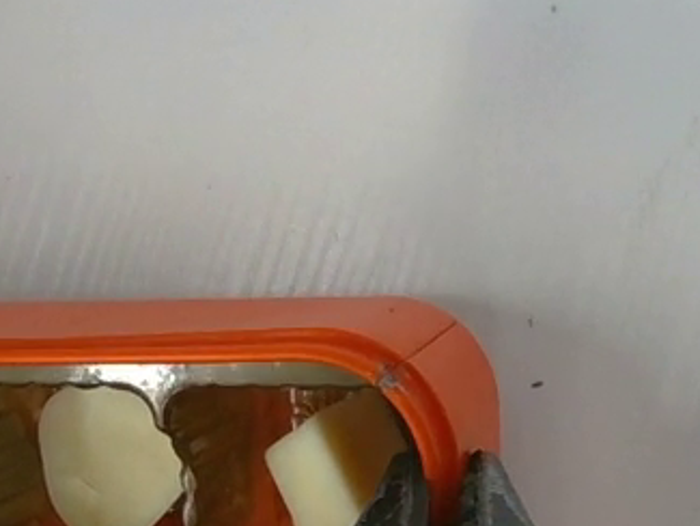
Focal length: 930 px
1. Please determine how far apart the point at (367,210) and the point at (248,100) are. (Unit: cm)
4 cm
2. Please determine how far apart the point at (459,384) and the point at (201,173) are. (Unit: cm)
9 cm
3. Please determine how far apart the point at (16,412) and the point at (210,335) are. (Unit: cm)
6 cm
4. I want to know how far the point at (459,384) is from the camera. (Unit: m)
0.15 m
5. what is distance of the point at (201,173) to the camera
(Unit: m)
0.22 m
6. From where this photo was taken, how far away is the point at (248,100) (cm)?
22 cm
